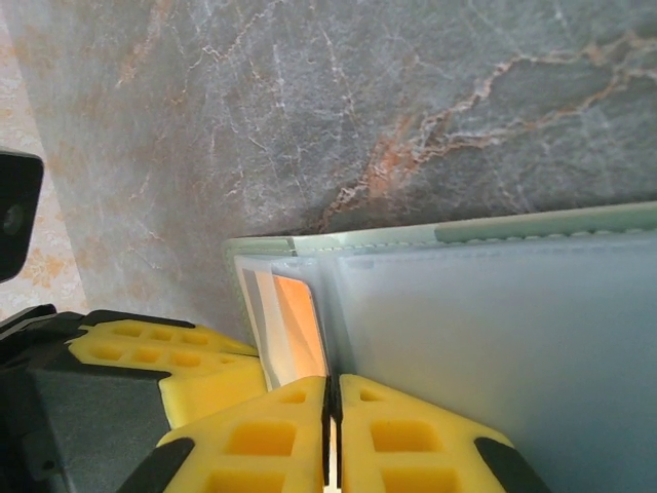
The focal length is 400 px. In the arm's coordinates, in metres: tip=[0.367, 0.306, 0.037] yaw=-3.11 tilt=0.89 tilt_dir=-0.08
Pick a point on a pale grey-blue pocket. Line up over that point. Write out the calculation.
Pale grey-blue pocket: pixel (493, 329)
Where the gripper would land: (356, 381)
Offset right in the picture: about 0.030 m
Offset up in the picture: about 0.028 m
Picture right, in the arm's axes = (cos(yaw), sin(yaw)) = (cos(-3.11), sin(-3.11)) = (-1.000, -0.032)
Picture up, in the arm's axes = (-sin(yaw), cos(yaw)) = (0.032, -1.000)
Move = offset right * picture right + offset up * picture up = 0.030 * (-1.000, -0.032) + 0.028 * (0.032, -1.000) = (-0.029, -0.029) m
New position = tip + move = (0.367, 0.306) + (-0.029, -0.029) = (0.338, 0.277) m
Length of the move = sqrt((-0.029)^2 + (-0.029)^2) = 0.041 m
Lined up already (within 0.02 m)? 0.041 >= 0.02, so no
